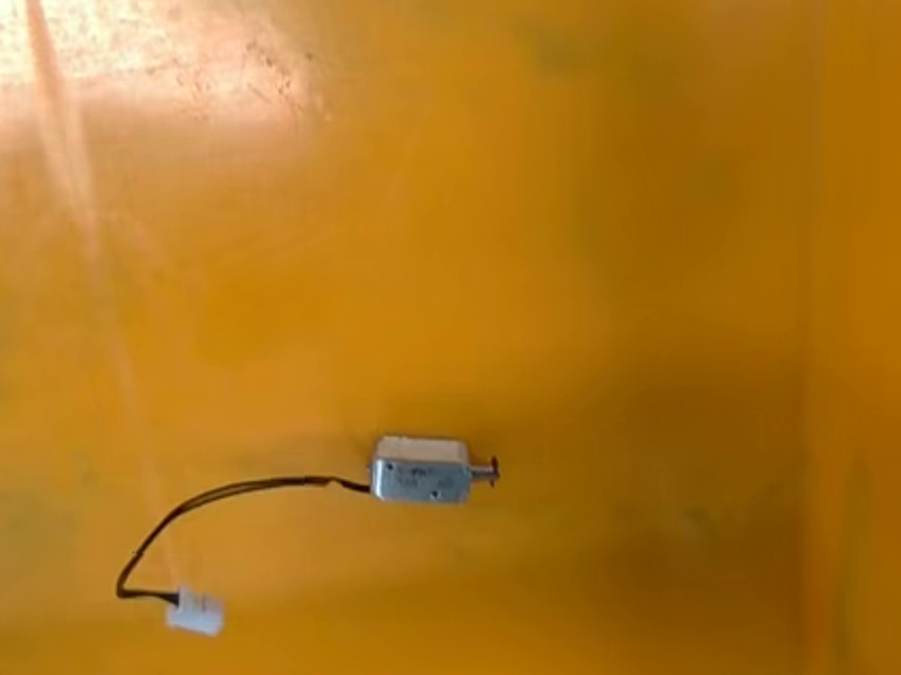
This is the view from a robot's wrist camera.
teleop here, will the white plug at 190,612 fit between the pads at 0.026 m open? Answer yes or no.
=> Yes.
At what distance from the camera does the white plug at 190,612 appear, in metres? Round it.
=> 0.20 m.
